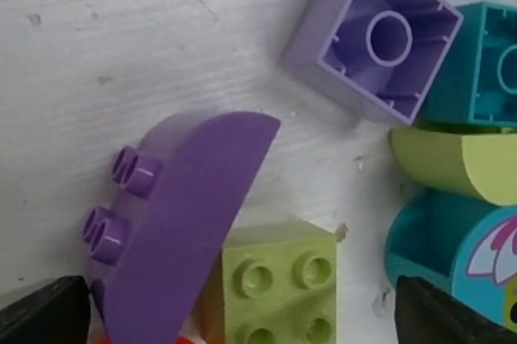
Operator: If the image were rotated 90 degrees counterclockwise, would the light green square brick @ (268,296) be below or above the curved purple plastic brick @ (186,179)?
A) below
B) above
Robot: B
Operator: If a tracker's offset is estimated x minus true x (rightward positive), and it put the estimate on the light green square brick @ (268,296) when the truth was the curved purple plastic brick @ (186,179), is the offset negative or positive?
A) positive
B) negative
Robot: A
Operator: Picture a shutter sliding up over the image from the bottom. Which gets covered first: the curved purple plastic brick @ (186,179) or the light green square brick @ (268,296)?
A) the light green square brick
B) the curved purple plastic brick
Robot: A
